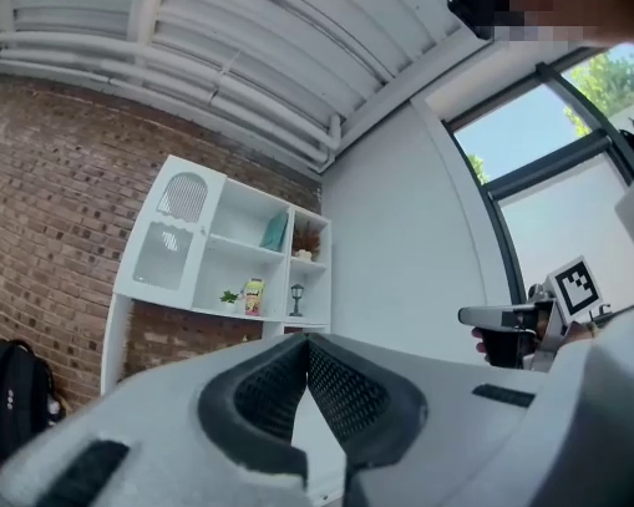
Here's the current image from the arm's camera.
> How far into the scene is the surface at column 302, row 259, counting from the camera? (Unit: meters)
1.025
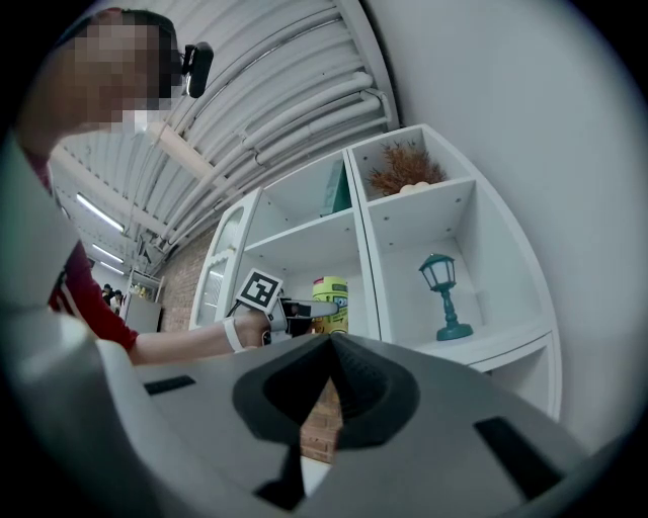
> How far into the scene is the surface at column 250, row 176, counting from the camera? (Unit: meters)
1.222
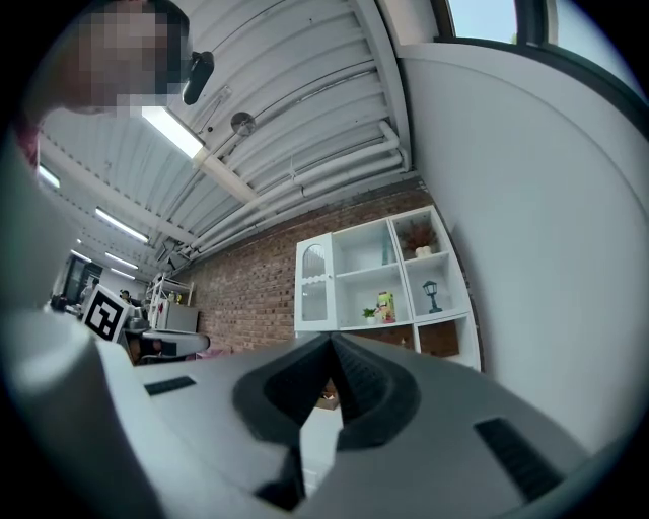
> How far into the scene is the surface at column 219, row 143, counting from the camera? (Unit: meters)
1.214
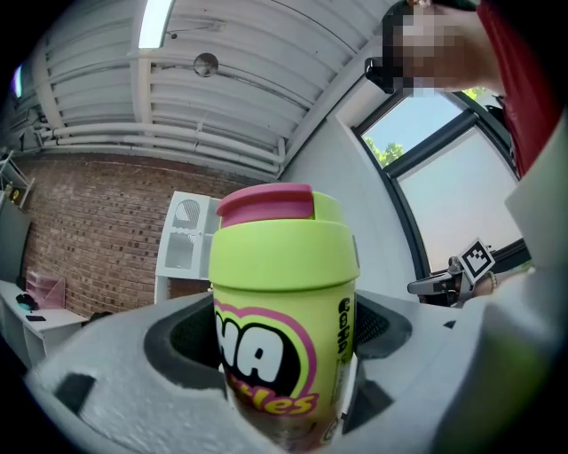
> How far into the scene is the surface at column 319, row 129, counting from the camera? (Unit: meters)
1.329
